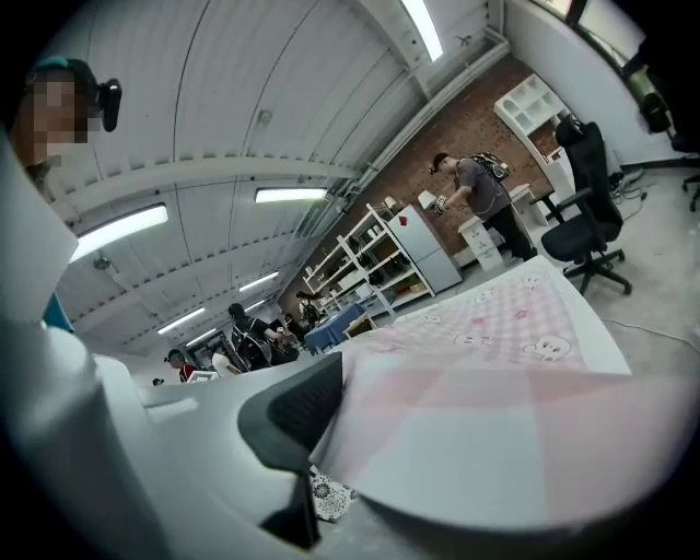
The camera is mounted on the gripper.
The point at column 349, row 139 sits 217 centimetres from the camera.
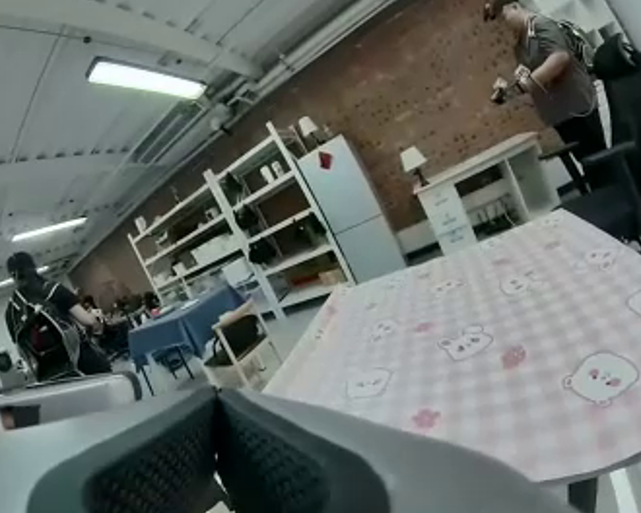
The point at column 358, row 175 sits 279 centimetres from the camera.
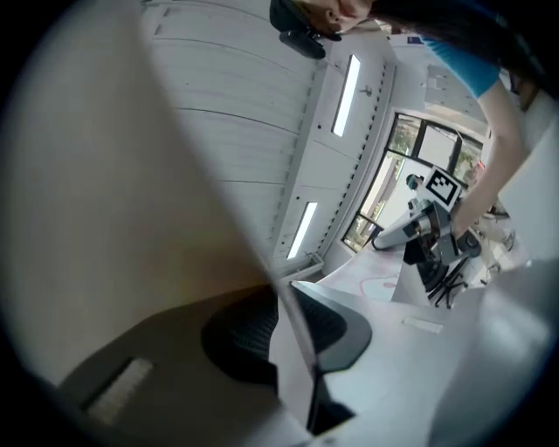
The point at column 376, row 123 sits 210 centimetres from the camera.
